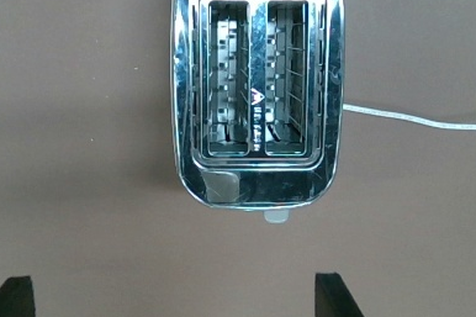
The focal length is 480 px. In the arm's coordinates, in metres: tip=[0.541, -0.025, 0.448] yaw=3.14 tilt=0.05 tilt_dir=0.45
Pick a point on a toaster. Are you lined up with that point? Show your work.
Toaster: pixel (259, 101)
Going straight down, the gripper lands at: (204, 134)
Offset right in the picture ≈ 0.051 m
Offset up in the picture ≈ 0.029 m
Picture right, in the arm's axes = (cos(yaw), sin(yaw)) = (cos(3.14), sin(3.14)) = (-1.000, 0.002)
Picture up, in the arm's axes = (-sin(yaw), cos(yaw)) = (-0.002, -1.000)
Move = offset right * picture right + offset up * picture up = 0.051 * (-1.000, 0.002) + 0.029 * (-0.002, -1.000) = (-0.051, -0.029) m
New position = tip + move = (0.541, -0.025) + (-0.051, -0.029) = (0.490, -0.054) m
Length of the move = sqrt((-0.051)^2 + (-0.029)^2) = 0.059 m
Lined up (within 0.02 m)? 0.059 >= 0.02, so no
